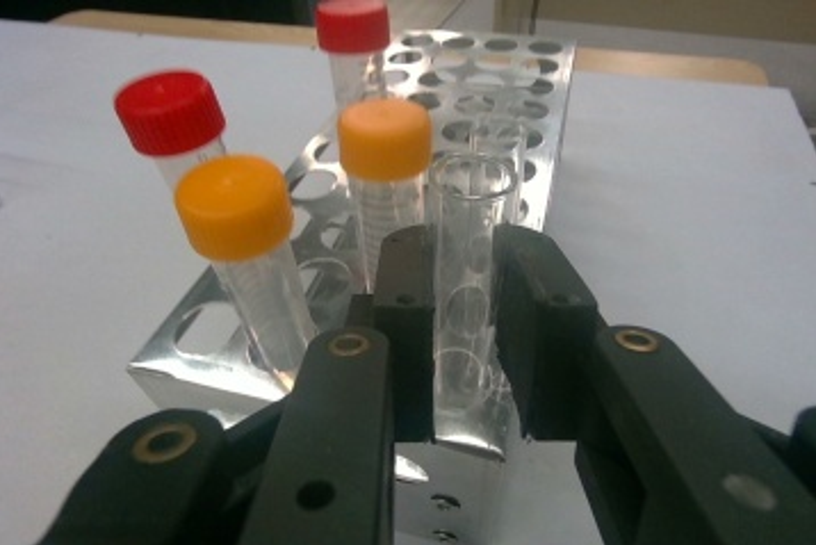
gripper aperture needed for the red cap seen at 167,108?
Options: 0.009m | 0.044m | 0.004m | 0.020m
0.020m
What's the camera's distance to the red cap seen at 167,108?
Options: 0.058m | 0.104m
0.104m
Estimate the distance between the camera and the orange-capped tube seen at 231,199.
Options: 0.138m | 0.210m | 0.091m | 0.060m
0.091m
